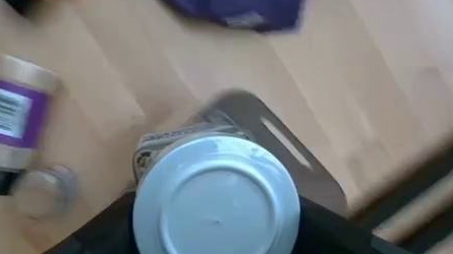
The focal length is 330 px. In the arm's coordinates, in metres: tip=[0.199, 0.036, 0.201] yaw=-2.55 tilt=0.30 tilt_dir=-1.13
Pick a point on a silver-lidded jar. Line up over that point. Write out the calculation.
Silver-lidded jar: at (215, 215)
Going straight down, the gripper lands at: (215, 206)
Error right in the picture ≈ -0.004 m
Error up in the picture ≈ 0.005 m (measured in the arm's xy plane; from this camera angle, the point appears below the landing spot)
Picture right, in the arm's axes = (cos(yaw), sin(yaw)) = (cos(-2.55), sin(-2.55)) = (-0.830, -0.558)
Picture up, in the arm's axes = (-sin(yaw), cos(yaw)) = (0.558, -0.830)
Move = error right × picture right + error up × picture up = -0.004 × (-0.830, -0.558) + 0.005 × (0.558, -0.830) = (0.006, -0.002) m
New position = tip + move = (0.199, 0.036) + (0.006, -0.002) = (0.205, 0.034) m
Length of the move = √(0.006² + (-0.002)²) = 0.006 m
Lined up before the move (within 0.02 m)? 0.006 < 0.02, so yes
